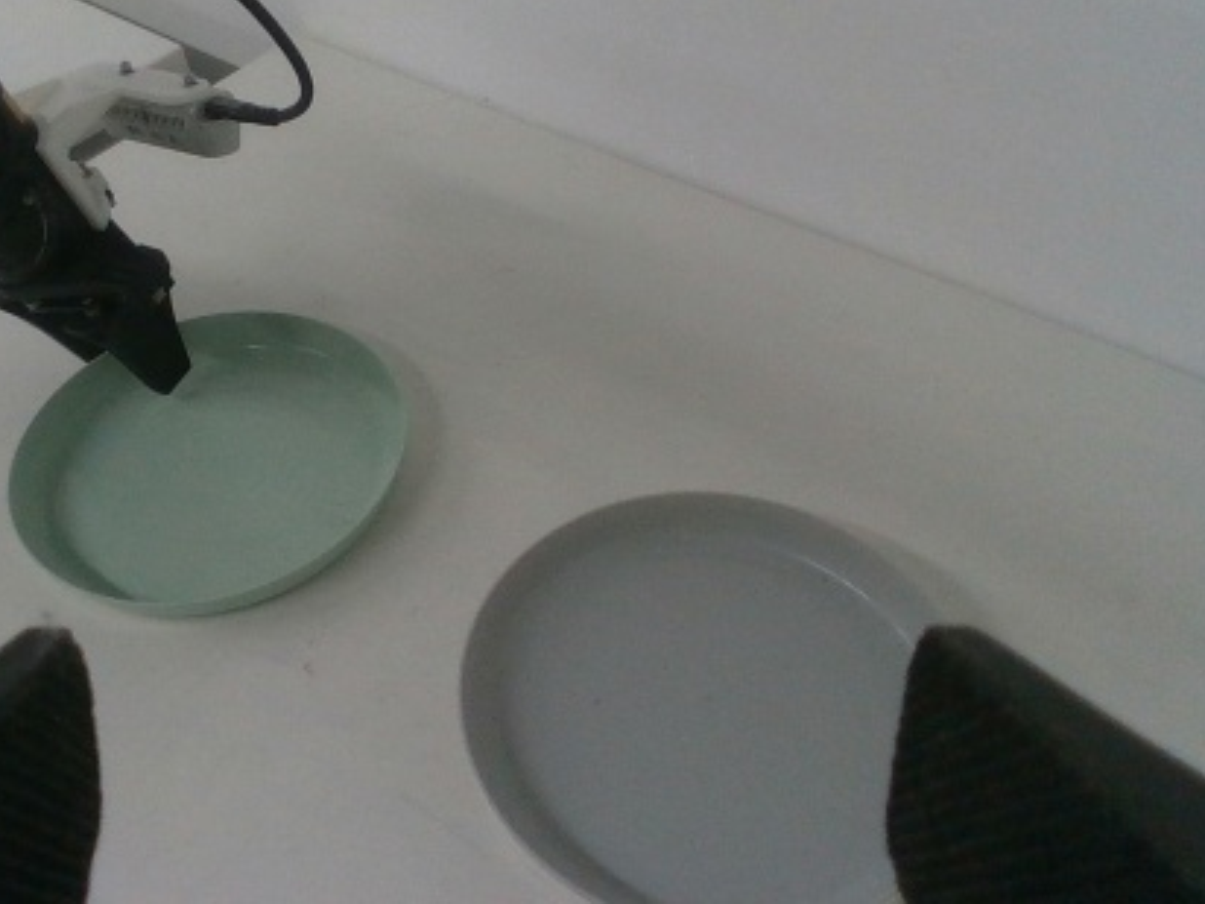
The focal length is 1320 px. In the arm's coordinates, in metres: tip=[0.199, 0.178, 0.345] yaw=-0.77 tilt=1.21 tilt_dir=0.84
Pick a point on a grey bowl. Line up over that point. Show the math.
Grey bowl: pixel (750, 703)
Spot straight below the gripper: below the image
Gap right in the image ~ 0.081 m
Gap up in the image ~ 0.232 m
Image right, in the arm's axes = (cos(yaw), sin(yaw)) = (cos(-0.77), sin(-0.77)) = (0.718, -0.696)
Image up, in the arm's axes = (-sin(yaw), cos(yaw)) = (0.696, 0.718)
Move = gap right * image right + gap up * image up = 0.081 * (0.718, -0.696) + 0.232 * (0.696, 0.718) = (0.220, 0.110) m
Target = tip + move = (0.199, 0.178) + (0.220, 0.110) = (0.419, 0.288) m
Distance to move = sqrt(0.220**2 + 0.110**2) = 0.246 m
Lined up before the move (within 0.02 m)? 0.246 >= 0.02, so no
